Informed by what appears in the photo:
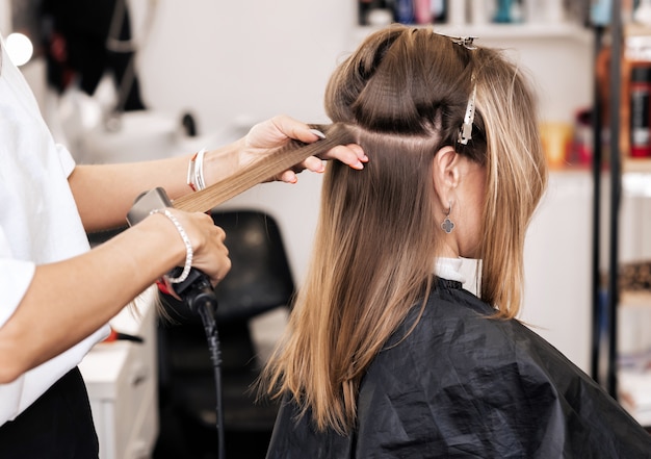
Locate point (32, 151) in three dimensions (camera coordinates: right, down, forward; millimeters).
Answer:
(-367, -98, 1054)

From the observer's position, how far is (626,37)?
248 centimetres

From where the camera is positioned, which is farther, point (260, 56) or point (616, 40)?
point (260, 56)

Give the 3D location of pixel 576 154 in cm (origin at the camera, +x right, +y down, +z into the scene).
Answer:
(92, -28, 309)

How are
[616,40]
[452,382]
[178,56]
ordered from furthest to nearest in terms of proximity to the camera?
1. [178,56]
2. [616,40]
3. [452,382]

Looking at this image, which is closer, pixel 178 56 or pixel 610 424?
pixel 610 424

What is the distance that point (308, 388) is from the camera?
1291 mm

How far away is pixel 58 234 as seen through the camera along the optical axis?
1066 millimetres

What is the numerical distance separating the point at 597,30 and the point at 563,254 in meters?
0.78

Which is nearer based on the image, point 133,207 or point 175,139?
point 133,207

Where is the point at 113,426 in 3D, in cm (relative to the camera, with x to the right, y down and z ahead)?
(-45, 42, 178)

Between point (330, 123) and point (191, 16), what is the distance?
1.89 metres

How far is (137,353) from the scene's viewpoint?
2.09 m

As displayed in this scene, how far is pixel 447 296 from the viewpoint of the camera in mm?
1256

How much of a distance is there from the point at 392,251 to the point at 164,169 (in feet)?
1.31

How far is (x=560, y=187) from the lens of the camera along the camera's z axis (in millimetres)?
3002

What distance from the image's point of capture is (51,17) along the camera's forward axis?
2.72 meters

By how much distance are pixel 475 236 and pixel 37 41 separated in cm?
185

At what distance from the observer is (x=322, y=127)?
1.24 metres

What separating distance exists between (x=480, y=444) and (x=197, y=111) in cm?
215

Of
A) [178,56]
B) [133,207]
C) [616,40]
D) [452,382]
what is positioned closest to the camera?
[133,207]

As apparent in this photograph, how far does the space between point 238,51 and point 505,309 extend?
199cm

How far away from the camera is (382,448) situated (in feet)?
3.87
